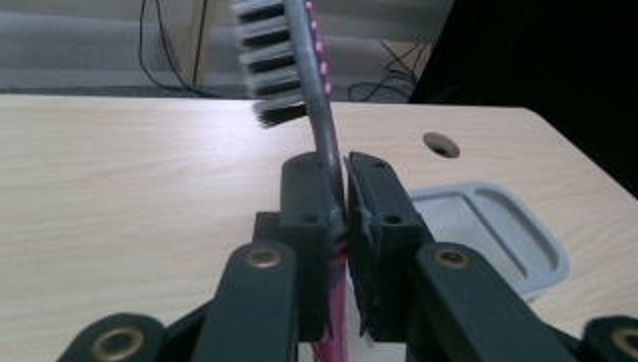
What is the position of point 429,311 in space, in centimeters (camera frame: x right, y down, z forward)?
(1.7, 2.0, 6.9)

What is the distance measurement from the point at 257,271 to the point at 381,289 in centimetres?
2.6

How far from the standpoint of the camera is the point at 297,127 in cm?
48.5

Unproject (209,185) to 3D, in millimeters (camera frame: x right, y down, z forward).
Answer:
(-98, 3, 382)

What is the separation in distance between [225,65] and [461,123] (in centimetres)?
126.2

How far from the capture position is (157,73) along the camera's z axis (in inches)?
61.09

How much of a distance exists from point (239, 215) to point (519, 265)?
213 millimetres

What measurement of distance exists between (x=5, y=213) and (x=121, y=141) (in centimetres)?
11.6

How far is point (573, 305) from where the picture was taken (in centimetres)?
41.0

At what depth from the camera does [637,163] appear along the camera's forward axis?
1122mm

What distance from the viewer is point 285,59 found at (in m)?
0.097

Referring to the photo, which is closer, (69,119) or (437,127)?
(69,119)

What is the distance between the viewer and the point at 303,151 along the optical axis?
1.496ft

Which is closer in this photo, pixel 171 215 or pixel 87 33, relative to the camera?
pixel 171 215

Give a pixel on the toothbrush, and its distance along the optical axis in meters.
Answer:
(309,73), 0.093 meters

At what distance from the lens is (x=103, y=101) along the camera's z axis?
421mm

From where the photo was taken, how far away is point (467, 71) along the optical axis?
1.481 m

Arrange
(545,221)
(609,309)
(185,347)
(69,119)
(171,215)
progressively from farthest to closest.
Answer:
1. (545,221)
2. (609,309)
3. (69,119)
4. (171,215)
5. (185,347)
